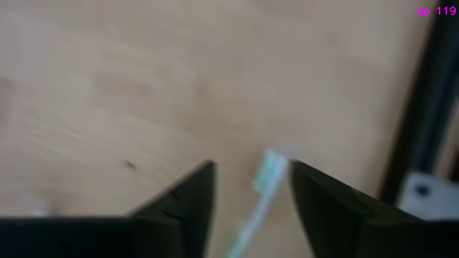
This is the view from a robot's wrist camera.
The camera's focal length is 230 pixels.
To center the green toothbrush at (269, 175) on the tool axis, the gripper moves 1.9 centimeters right and 4.0 centimeters down.
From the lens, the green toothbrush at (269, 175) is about 17.8 centimeters away.
